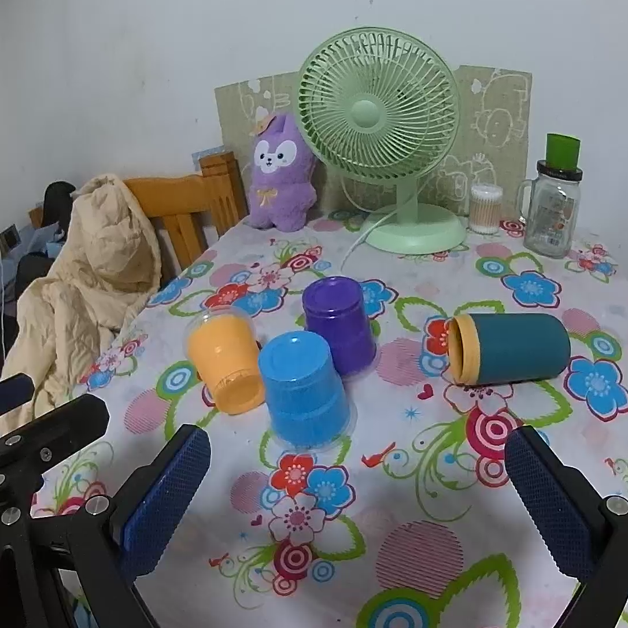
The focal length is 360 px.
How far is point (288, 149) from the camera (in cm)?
55.9
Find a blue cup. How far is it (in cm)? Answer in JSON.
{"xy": [306, 396], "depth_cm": 24.4}
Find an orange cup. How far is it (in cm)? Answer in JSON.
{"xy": [222, 350], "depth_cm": 29.4}
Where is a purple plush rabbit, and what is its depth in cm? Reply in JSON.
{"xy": [280, 196], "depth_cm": 58.5}
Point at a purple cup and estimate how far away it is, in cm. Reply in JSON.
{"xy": [335, 305], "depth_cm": 29.5}
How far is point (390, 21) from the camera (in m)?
0.43
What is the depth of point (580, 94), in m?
0.42
